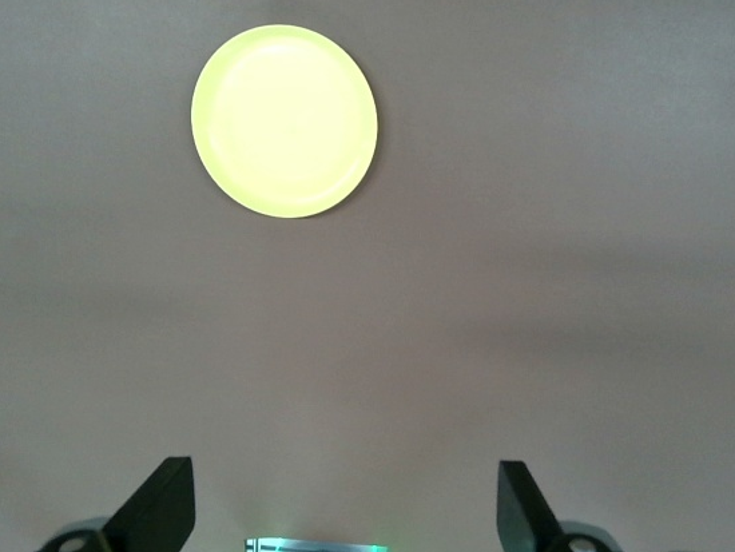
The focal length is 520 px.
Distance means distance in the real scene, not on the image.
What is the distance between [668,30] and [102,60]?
56.5 centimetres

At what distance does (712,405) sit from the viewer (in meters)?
0.62

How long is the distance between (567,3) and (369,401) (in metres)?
0.48

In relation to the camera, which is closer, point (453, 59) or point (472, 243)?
point (453, 59)

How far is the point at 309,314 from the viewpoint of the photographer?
1.973 ft

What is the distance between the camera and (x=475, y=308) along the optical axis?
593 millimetres

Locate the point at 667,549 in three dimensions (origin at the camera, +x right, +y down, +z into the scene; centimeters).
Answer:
(41.6, 38.0, 68.8)

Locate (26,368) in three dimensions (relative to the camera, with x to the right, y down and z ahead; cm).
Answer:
(-41.3, 11.2, 63.3)

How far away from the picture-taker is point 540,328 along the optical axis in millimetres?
598

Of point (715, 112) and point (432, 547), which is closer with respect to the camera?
point (715, 112)

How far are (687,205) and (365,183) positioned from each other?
13.86 inches

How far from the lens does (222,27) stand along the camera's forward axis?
0.52m

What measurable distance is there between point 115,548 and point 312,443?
0.56 meters

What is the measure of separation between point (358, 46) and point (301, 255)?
226 millimetres

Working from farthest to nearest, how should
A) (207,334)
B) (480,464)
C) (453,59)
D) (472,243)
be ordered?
(480,464) → (207,334) → (472,243) → (453,59)

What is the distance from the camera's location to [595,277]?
0.58 metres

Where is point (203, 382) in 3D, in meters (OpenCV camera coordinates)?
(-0.198, 0.130, 0.632)

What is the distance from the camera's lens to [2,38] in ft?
1.72

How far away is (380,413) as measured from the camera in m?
0.64

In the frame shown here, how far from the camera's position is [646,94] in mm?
519

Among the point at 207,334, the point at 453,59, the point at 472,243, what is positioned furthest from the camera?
the point at 207,334

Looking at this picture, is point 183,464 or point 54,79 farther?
point 54,79

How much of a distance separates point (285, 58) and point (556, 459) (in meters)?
0.57
